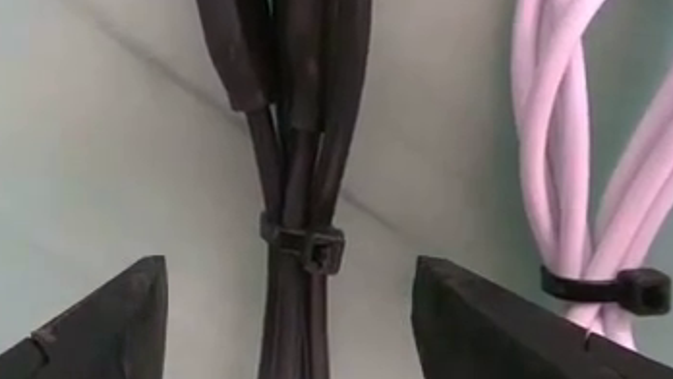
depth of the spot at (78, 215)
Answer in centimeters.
11.0 cm

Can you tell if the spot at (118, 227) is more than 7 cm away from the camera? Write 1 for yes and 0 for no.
1

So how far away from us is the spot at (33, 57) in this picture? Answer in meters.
0.101 m

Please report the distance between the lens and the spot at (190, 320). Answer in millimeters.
117 mm

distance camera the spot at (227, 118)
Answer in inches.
4.2 in

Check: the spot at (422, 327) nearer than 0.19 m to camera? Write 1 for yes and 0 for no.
1

